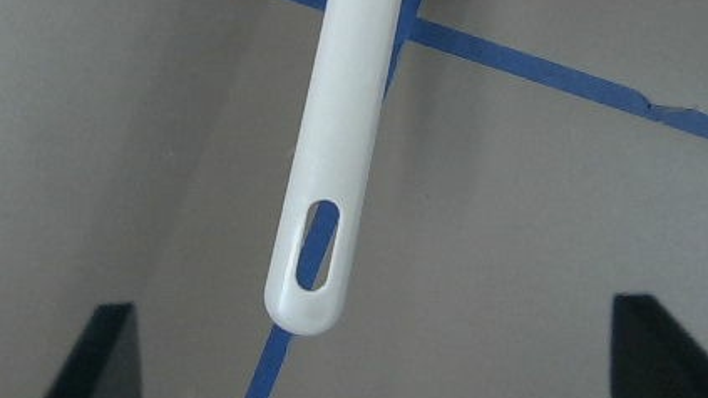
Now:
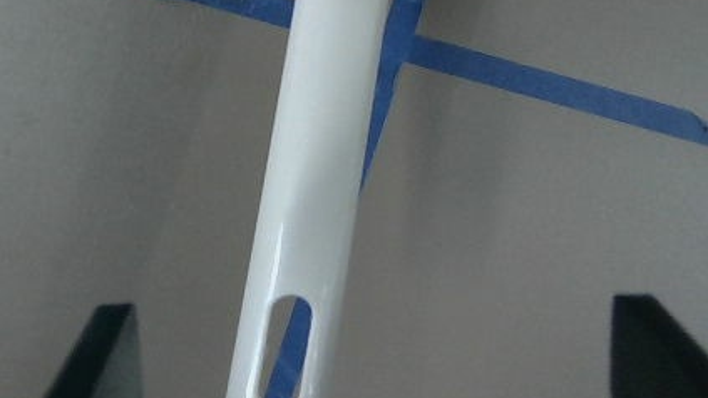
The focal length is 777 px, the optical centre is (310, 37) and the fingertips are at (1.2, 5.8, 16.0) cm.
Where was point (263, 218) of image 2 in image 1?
[303, 140]
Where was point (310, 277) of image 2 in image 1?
[339, 187]
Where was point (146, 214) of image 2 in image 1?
[183, 161]
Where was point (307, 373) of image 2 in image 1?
[335, 260]
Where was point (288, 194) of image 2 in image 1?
[324, 124]
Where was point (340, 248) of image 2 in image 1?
[363, 165]
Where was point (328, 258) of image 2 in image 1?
[354, 175]
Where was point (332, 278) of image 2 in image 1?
[356, 189]
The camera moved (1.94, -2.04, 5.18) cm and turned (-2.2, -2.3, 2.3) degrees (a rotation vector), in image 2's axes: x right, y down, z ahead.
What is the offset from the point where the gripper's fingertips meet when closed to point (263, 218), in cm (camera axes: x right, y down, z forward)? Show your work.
In image 1: (303, 140)
Lens distortion: small
Corrected for the turn = (303, 140) rotated by (2.2, 2.3, -2.3) degrees = (338, 109)
Disparity in y = 109 - 218 = -109 px
Pixels from centre = 109 - 37 = 72 px
Depth = (focal length * move down - pixels from centre * move ahead) / disparity = (777 * (-2.04) - 72 * 5.18) / (-109) = (-1585.08 - 372.96) / (-109) = -1958.04 / (-109) = 18.0 cm
Right of the camera = (x - centre x) * depth / focal length = (263 - 310) * 18.0 / 777 = -1.1 cm
Down from the camera = (y - centre y) * depth / focal length = (218 - 37) * 18.0 / 777 = 4.2 cm
From the fingertips = (right, down, depth) - fingertips = (-1.1, 4.2, 18.0) - (1.2, 5.8, 16.0) = (-2.3, -1.6, 2.0) cm
Would the fingertips close on that exact spot? no
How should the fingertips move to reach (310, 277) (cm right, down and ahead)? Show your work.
In image 1: (339, 187)
Lens distortion: small
Corrected for the turn = (339, 187) rotated by (2.2, 2.3, -2.3) degrees = (375, 155)
Disparity in y = 155 - 277 = -122 px
Pixels from centre = 155 - 37 = 118 px
Depth = (focal length * move down - pixels from centre * move ahead) / disparity = (777 * (-2.04) - 118 * 5.18) / (-122) = (-1585.08 - 611.24) / (-122) = -2196.32 / (-122) = 18.0 cm
Right of the camera = (x - centre x) * depth / focal length = (310 - 310) * 18.0 / 777 = 0.0 cm
Down from the camera = (y - centre y) * depth / focal length = (277 - 37) * 18.0 / 777 = 5.6 cm
From the fingertips = (right, down, depth) - fingertips = (0.0, 5.6, 18.0) - (1.2, 5.8, 16.0) = (-1.2, -0.2, 2.0) cm
Would the fingertips close on that exact spot? no
